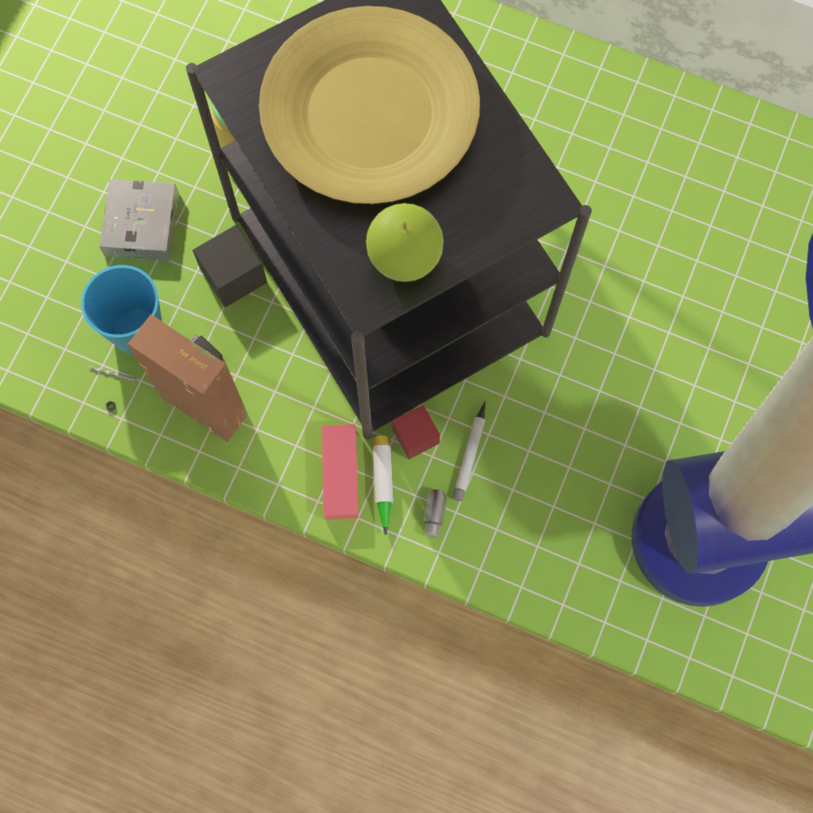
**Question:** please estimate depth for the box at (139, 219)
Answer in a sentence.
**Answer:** I'd estimate 1.41 metres.

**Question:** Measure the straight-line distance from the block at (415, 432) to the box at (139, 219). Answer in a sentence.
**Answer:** I'd say 0.39 metres.

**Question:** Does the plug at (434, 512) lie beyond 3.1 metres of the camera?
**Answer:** no

